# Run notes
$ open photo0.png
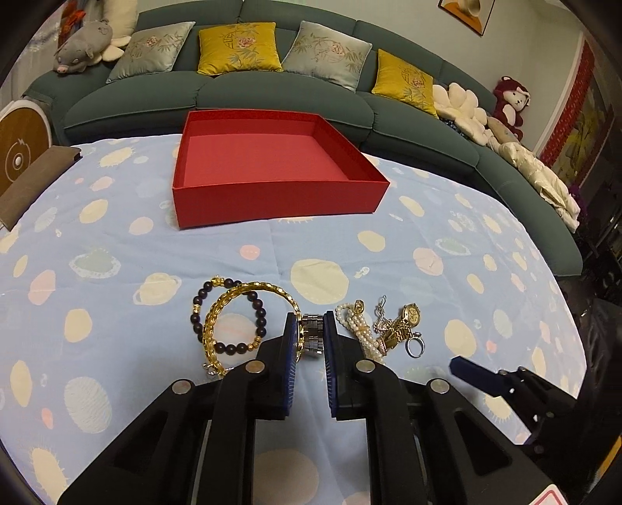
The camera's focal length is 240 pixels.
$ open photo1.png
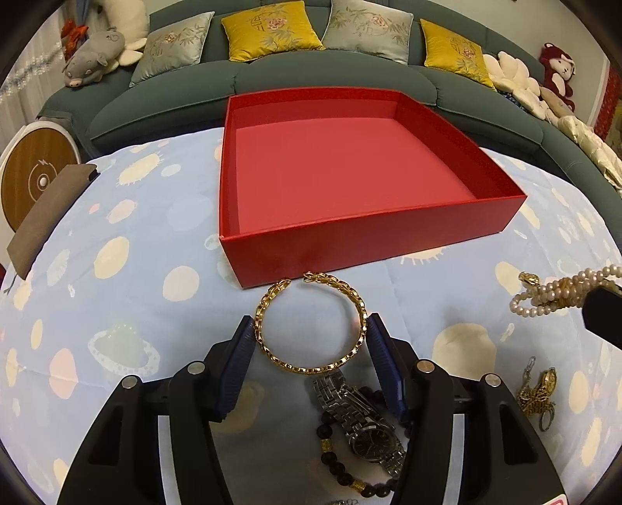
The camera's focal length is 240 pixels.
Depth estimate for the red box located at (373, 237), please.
Around 13.4 centimeters.

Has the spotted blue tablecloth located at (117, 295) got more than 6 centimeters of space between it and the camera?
yes

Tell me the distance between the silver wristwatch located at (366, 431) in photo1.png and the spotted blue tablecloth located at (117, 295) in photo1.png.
It comes to 18.9 centimeters.

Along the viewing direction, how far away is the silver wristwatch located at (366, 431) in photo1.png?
9.5 centimeters or so.

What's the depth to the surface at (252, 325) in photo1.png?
11.4 centimeters, roughly.

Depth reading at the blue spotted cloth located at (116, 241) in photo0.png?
It's about 18.5 centimeters away.

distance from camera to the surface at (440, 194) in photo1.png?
That's 20.6 centimeters.

